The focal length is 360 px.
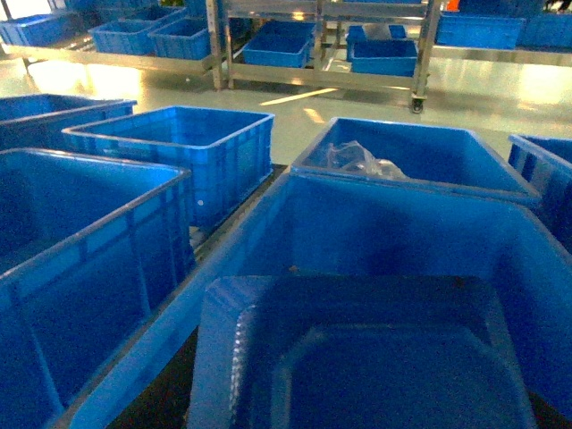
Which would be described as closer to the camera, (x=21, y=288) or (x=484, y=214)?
(x=21, y=288)

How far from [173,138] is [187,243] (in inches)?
23.71

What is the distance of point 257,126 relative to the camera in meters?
0.852

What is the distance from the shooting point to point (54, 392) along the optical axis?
1.049 ft

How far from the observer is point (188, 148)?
0.614 meters

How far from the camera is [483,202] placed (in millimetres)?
469

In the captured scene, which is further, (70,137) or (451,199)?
(70,137)

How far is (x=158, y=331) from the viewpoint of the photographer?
0.223 meters

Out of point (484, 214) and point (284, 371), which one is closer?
point (284, 371)

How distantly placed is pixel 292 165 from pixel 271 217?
0.141m

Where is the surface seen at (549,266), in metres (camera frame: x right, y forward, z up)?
(0.254, 0.355, -0.043)

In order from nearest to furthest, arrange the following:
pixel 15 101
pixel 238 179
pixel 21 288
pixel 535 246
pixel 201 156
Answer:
1. pixel 21 288
2. pixel 535 246
3. pixel 201 156
4. pixel 238 179
5. pixel 15 101

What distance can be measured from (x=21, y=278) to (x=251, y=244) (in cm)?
19.1

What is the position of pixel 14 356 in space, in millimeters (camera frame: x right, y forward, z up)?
(-220, 279, -104)

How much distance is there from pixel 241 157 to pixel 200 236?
0.217 metres

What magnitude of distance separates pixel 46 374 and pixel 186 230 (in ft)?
0.843

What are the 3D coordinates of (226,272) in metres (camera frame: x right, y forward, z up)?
(-0.059, 0.311, -0.042)

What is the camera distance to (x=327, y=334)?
0.083m

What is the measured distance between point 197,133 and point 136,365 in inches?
36.70

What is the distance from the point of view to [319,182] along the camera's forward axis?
514mm

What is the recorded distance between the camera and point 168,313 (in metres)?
0.238

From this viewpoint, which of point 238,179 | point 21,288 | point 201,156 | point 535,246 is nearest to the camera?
point 21,288

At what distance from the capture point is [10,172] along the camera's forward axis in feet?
1.828
